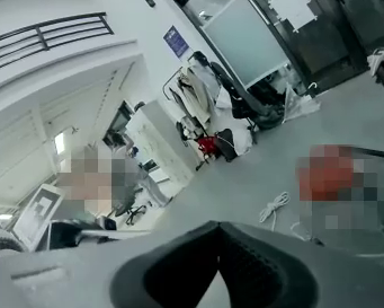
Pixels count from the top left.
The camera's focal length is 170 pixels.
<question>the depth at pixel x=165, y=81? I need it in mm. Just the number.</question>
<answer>2953</answer>
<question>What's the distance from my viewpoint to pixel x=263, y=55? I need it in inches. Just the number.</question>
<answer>84.1</answer>
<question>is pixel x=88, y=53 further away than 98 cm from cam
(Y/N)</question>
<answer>Y</answer>
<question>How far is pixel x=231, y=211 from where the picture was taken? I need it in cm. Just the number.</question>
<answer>148.1</answer>
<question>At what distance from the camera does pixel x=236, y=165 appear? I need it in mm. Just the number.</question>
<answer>2172</answer>
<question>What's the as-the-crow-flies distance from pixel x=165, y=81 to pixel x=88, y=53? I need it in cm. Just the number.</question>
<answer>139.7</answer>
